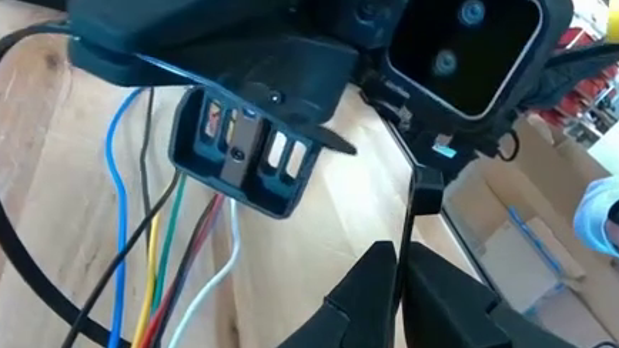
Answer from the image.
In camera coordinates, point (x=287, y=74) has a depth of 13.4 centimetres.
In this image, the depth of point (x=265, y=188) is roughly 18.8 centimetres.
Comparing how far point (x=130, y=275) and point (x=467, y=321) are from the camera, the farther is point (x=130, y=275).
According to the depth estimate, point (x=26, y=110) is 23.3 centimetres from the camera.
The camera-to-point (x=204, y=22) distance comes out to 9.0 centimetres.
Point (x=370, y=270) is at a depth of 8.5 centimetres.
